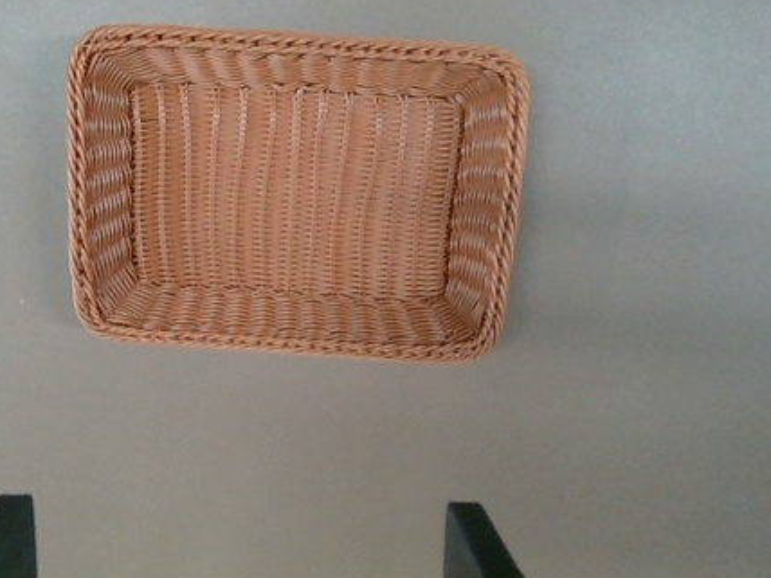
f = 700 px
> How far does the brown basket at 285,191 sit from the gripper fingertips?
45.0 cm
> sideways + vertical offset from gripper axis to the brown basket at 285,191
1.0 cm to the right; 9.6 cm up
